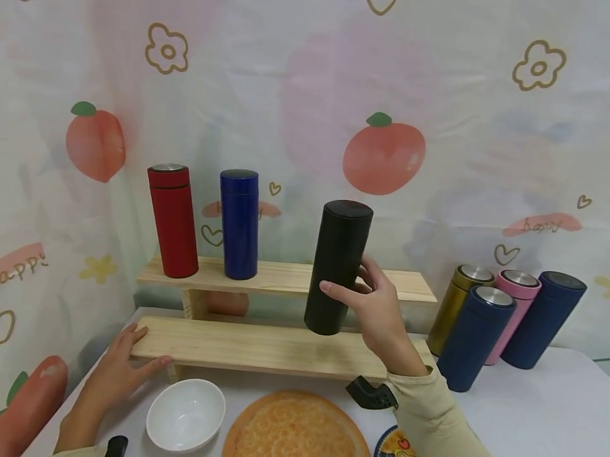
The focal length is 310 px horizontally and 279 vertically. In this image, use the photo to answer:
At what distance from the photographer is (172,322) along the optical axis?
572 millimetres

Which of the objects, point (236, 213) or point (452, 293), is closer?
point (236, 213)

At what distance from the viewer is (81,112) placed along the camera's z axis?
49.8 cm

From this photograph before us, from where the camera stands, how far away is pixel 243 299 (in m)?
0.698

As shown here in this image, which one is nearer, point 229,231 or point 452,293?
point 229,231

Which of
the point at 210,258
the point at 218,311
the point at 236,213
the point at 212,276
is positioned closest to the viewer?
the point at 236,213

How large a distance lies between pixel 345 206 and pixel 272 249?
0.960ft

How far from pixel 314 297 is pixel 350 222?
14.9cm

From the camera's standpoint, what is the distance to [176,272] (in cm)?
55.6

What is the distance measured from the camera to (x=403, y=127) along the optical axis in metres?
0.556

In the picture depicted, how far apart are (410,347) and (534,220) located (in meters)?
0.436

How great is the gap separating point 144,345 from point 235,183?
0.358 metres

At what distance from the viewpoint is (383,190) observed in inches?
24.03

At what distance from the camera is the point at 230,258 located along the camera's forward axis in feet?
1.820

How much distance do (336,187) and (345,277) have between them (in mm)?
238

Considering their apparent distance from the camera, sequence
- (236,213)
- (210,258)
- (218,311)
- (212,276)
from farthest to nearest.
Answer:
1. (218,311)
2. (210,258)
3. (212,276)
4. (236,213)

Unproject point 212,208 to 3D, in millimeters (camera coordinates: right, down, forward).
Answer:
(-185, -44, 602)

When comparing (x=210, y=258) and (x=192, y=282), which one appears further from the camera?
(x=210, y=258)

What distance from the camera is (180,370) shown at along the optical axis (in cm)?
57.4

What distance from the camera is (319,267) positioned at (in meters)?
0.431

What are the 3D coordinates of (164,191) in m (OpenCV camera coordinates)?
(-0.232, -0.067, 0.488)

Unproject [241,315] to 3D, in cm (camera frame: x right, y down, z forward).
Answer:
(-14.9, 22.7, 71.4)

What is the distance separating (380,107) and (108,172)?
1.743 feet
